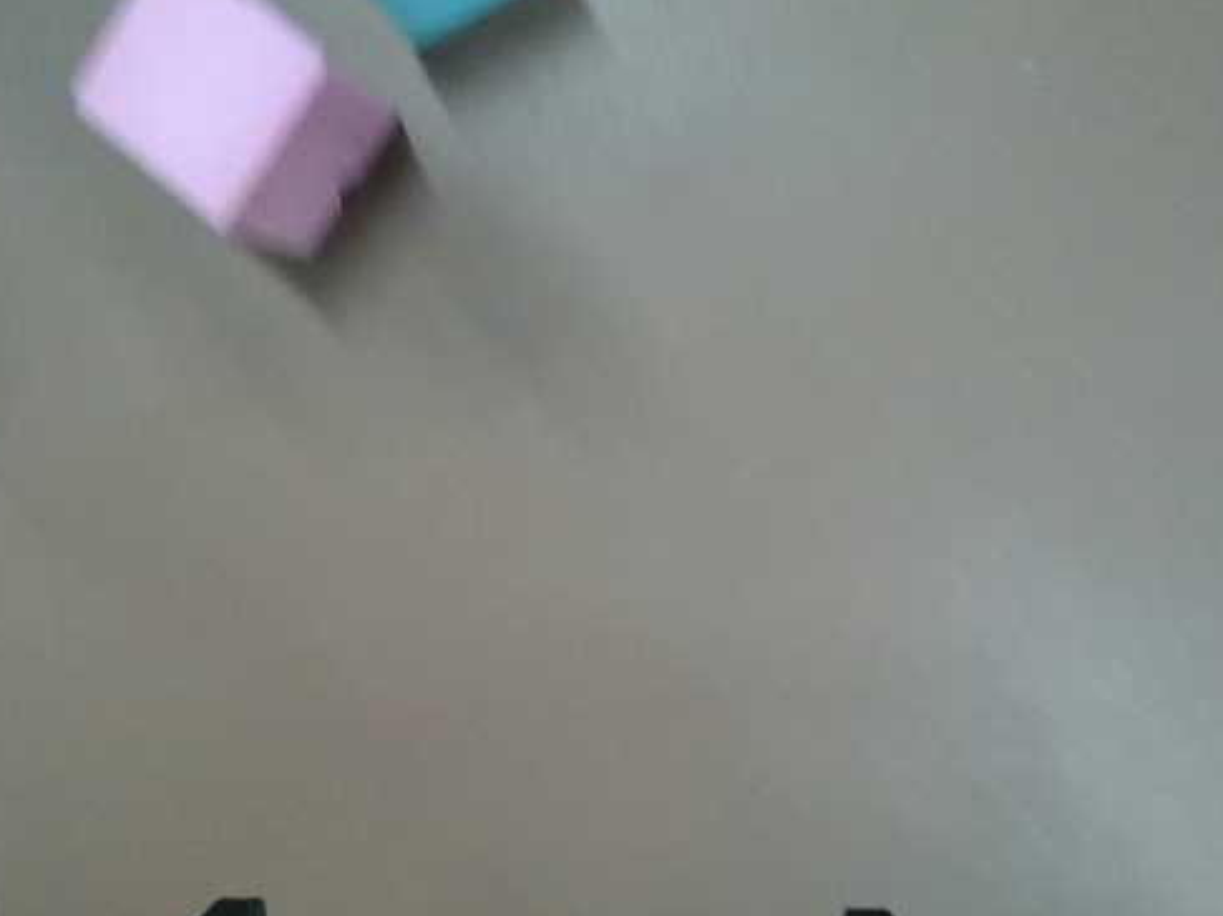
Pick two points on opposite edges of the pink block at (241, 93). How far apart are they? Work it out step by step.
Actual size ≈ 6.3 cm
Endpoints: (164, 187), (295, 28)
Apparent size = sqrt((295 - 164)^2 + (187 - 28)^2) = 206 px
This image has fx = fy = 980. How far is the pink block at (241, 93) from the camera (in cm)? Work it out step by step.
Depth = focal length * actual size / apparent size = 980 * 6.3 / 206 = 30.0 cm
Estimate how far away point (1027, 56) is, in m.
0.31
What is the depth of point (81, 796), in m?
0.42
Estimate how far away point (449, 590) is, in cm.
37.6
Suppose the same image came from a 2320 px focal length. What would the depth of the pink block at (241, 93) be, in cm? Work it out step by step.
Depth = focal length * actual size / apparent size = 2320 * 6.3 / 206 = 71.0 cm
